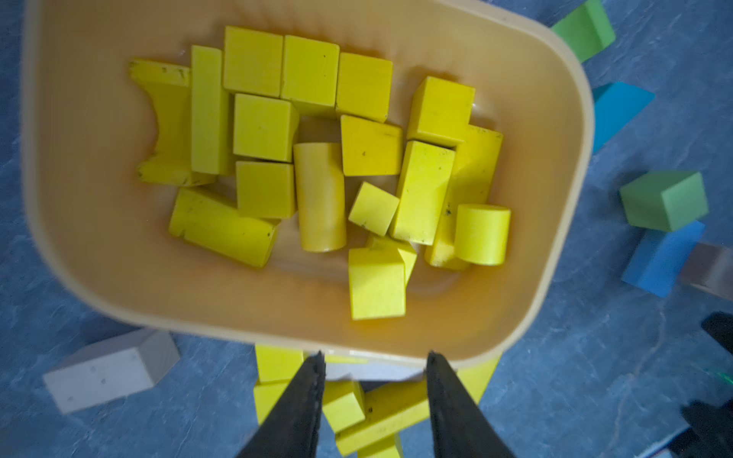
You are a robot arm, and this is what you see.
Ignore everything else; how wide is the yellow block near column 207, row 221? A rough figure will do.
approximately 0.03m

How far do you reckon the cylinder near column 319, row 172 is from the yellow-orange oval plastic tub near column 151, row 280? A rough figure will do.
approximately 0.10m

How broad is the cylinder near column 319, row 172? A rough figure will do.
approximately 0.03m

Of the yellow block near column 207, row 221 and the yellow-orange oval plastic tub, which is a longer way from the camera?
the yellow block

